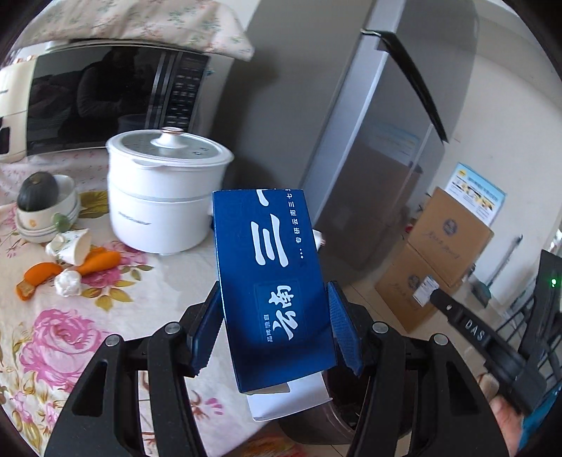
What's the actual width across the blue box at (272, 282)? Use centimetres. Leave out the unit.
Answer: 5.7
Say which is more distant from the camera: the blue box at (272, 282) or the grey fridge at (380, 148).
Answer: grey fridge
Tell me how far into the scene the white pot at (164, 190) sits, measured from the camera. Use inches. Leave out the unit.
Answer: 10.8
